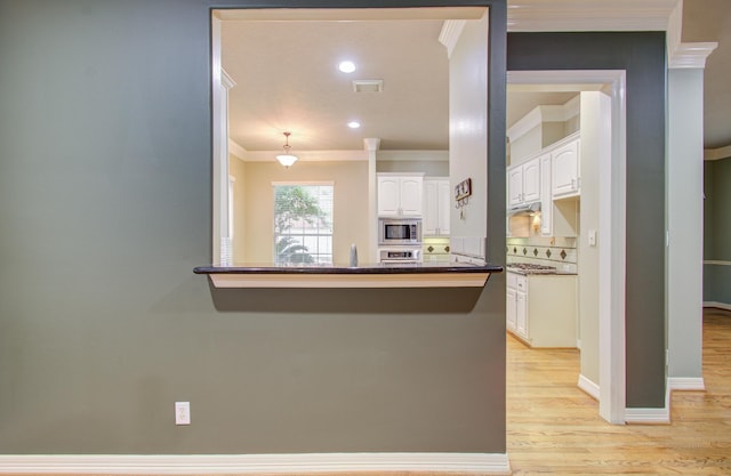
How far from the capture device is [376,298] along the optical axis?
1.87 metres

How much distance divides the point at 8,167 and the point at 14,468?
1514 mm

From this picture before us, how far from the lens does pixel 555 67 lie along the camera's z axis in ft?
7.73

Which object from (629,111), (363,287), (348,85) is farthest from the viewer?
(348,85)

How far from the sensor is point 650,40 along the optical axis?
2377 mm

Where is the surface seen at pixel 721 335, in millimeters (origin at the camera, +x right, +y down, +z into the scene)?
(4485, 1224, 4699)

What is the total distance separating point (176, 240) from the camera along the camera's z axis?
1.86 meters

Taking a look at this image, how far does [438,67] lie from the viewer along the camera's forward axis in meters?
3.38

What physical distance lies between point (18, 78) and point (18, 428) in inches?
69.2

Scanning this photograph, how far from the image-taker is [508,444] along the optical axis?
2.17 meters

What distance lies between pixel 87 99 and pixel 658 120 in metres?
3.34

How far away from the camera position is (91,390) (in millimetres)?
1874

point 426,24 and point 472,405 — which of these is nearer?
point 472,405

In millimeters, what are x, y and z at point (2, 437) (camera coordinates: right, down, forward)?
(-1827, 1007, 1878)

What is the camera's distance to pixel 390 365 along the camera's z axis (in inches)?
74.0

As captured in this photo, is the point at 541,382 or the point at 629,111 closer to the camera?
the point at 629,111

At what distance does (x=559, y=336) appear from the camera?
4035mm

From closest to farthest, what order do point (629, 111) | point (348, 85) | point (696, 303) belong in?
point (629, 111), point (696, 303), point (348, 85)

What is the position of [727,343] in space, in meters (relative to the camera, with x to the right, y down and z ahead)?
(4.19, 1.22, 4.32)

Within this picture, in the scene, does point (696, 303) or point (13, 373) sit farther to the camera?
point (696, 303)

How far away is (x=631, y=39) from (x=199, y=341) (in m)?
3.13

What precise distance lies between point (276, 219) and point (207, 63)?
206 inches

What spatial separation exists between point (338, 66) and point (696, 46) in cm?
279
